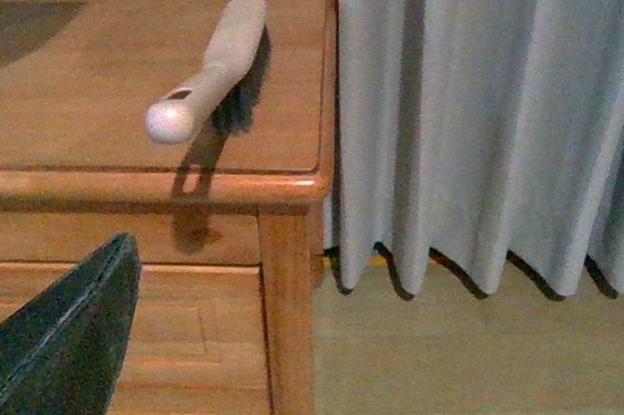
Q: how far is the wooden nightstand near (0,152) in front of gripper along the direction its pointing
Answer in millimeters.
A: It's 310 millimeters.
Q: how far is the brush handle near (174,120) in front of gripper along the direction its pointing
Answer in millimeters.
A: It's 195 millimeters.
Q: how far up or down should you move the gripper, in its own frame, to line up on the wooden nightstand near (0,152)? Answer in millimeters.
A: Go 182 millimeters down.
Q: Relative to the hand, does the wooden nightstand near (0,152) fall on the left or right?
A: That's left.
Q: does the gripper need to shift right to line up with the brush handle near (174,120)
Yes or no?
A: no
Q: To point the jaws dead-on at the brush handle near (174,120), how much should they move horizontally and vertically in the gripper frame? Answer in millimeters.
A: Shift 90 millimeters left and 87 millimeters down.
